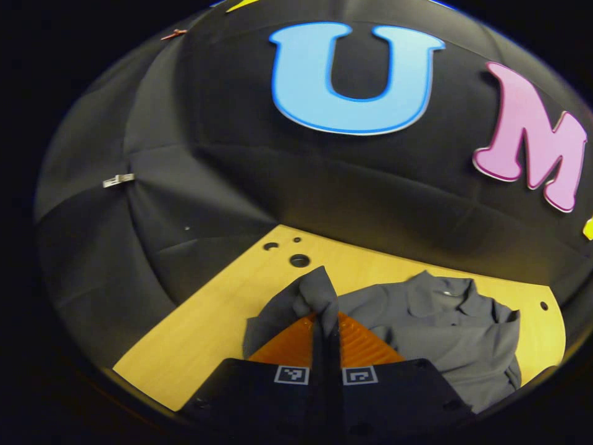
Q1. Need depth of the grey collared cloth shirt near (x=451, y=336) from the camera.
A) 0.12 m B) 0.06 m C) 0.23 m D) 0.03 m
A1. C

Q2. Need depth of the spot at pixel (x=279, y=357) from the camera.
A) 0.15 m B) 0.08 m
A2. B

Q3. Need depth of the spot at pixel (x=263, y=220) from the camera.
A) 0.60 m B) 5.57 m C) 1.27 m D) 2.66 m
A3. A

